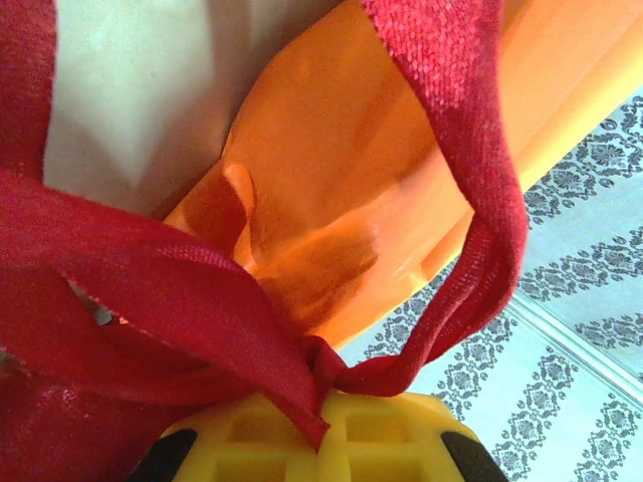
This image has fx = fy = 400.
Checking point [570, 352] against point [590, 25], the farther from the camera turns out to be point [570, 352].
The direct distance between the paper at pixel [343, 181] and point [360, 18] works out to three centimetres.
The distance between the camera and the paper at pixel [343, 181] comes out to seven centimetres.
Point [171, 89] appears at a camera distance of seven centimetres.
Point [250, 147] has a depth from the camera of eight centimetres.
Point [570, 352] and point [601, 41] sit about eighty-one centimetres from each other.
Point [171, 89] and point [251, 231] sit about three centimetres from each other.
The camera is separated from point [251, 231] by eight centimetres.
